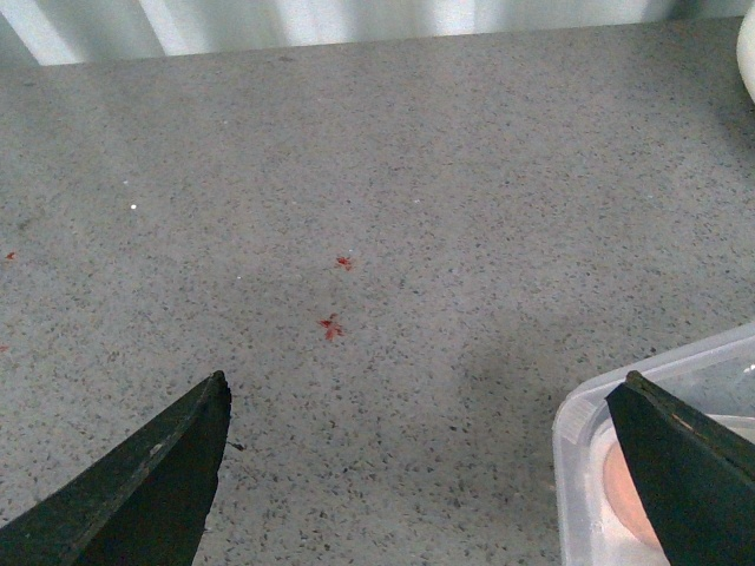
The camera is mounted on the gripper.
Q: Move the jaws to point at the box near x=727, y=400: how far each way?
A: Right 6.2 in, down 3.4 in.
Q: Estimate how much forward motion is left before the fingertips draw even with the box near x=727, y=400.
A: 3.5 in.
